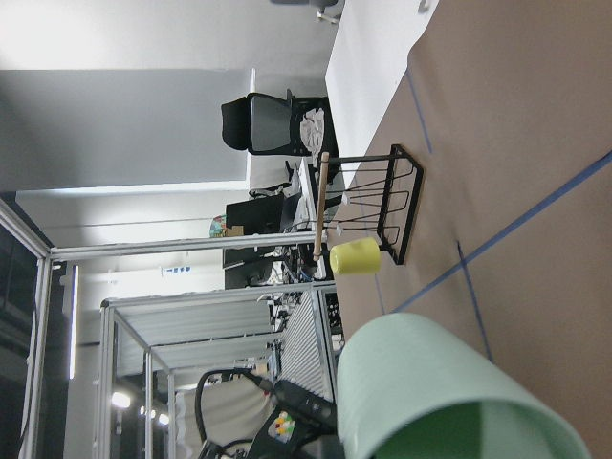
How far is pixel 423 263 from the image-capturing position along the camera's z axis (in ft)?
2.798

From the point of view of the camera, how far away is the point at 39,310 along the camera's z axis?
1307 mm

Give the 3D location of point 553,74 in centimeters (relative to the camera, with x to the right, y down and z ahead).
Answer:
(27.7, -17.4, 49.7)

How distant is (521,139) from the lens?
0.556 m

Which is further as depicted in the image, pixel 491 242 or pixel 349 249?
pixel 349 249

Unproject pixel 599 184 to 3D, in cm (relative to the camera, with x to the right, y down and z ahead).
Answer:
(29.7, -4.5, 44.8)

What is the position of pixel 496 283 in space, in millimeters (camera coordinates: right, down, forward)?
(270, 79, 630)

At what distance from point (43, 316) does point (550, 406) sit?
52.21 inches

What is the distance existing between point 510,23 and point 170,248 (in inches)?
45.54

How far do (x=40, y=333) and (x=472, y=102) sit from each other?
130.0cm

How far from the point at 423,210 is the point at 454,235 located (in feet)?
0.385

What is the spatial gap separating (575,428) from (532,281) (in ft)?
0.567

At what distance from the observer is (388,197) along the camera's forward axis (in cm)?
98.7

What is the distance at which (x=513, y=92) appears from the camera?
22.25 inches

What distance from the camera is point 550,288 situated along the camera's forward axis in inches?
20.76

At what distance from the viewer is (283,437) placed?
0.421 m

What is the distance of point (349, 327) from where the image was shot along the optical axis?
1.382 metres

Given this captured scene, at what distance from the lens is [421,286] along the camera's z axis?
2.852ft

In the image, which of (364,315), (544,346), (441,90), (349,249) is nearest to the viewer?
(544,346)

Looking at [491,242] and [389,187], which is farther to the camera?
[389,187]

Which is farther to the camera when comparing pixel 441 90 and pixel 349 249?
pixel 349 249

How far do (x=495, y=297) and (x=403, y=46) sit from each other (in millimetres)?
725

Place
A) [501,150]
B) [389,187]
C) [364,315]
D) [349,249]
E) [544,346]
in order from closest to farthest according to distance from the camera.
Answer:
[544,346]
[501,150]
[349,249]
[389,187]
[364,315]
